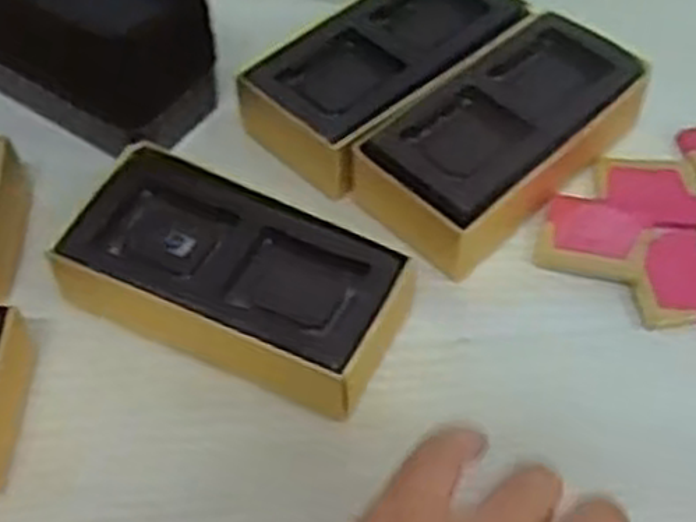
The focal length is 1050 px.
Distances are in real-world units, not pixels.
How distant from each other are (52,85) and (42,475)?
15.4 cm

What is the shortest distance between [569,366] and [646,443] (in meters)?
0.038

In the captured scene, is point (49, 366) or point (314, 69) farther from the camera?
point (314, 69)

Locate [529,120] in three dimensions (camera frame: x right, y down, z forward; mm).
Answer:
(68, -52, 390)

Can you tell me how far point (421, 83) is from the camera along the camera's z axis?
0.409 metres

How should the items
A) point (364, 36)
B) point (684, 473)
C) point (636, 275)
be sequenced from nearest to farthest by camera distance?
point (684, 473) < point (636, 275) < point (364, 36)

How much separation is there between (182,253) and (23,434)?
8.0cm

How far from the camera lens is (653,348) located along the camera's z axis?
36.7 centimetres

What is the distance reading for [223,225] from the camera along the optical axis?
370mm

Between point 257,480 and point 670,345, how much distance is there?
153mm

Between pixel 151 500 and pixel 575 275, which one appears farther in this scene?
pixel 575 275

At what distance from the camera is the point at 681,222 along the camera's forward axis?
0.395 metres

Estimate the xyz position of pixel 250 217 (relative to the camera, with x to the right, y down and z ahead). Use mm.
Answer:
(-34, -15, 369)

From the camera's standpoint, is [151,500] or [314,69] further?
[314,69]

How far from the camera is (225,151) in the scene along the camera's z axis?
42.4 centimetres

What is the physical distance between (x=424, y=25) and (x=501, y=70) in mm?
43

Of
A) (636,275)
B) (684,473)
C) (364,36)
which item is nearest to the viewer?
(684,473)

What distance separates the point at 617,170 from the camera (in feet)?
1.362

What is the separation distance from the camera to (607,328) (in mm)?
373

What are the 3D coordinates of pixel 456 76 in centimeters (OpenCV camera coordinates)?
(4.3, -7.2, 40.8)

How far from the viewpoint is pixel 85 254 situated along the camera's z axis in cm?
36.5

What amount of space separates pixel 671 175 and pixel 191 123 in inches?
7.72

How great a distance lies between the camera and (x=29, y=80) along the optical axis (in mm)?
418
